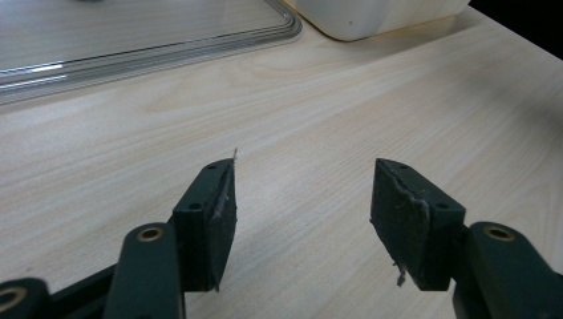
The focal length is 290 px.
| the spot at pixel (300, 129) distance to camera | 18.1 centimetres |
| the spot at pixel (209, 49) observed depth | 20.5 centimetres |
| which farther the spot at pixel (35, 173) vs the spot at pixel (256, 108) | The spot at pixel (256, 108) |
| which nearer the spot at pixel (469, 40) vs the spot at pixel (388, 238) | The spot at pixel (388, 238) |
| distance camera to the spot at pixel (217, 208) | 7.7 centimetres |
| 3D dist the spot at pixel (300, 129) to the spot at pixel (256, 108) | 3.1 centimetres |
